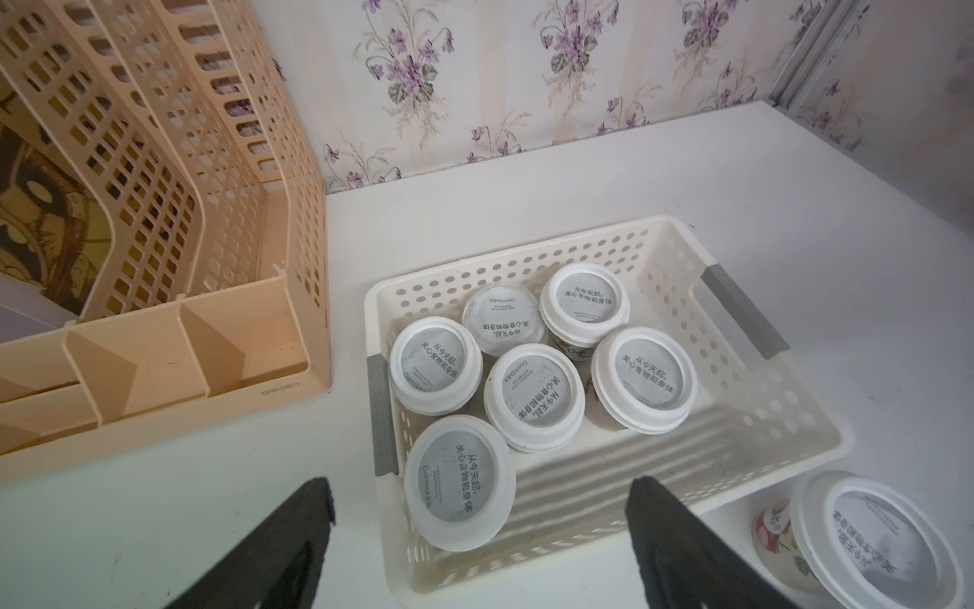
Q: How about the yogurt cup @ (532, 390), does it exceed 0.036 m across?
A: Yep.
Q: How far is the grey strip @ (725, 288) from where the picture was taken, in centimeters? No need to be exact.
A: 28 cm.
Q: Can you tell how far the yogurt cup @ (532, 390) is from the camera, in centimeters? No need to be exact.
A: 25 cm.
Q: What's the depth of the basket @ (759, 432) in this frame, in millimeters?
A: 269 mm.
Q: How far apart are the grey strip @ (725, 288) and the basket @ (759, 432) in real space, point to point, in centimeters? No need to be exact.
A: 11 cm.
